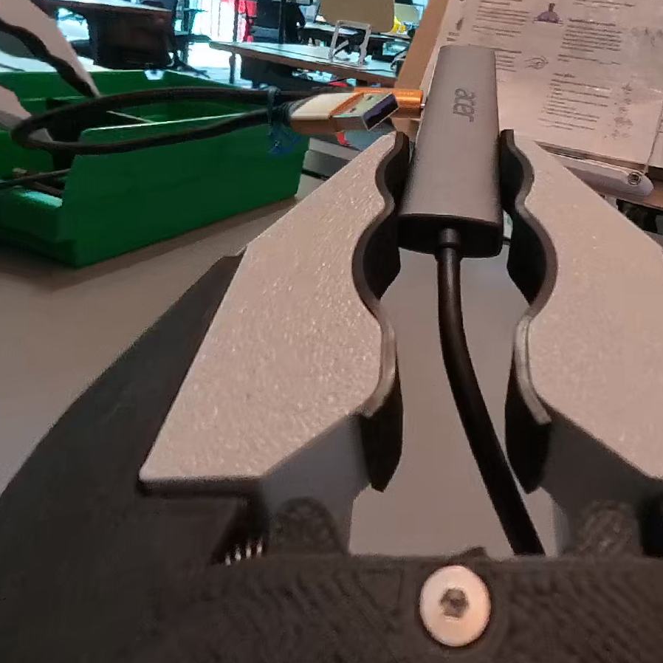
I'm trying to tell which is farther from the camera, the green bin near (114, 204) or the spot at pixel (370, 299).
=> green bin near (114, 204)
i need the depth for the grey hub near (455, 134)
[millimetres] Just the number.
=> 130
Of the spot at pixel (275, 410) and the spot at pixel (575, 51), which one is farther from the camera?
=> spot at pixel (575, 51)
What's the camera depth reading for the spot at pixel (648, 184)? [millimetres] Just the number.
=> 456
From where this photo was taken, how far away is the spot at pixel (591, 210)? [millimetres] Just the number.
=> 95
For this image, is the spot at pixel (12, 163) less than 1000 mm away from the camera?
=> Yep
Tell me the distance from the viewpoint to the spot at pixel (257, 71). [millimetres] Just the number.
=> 2373
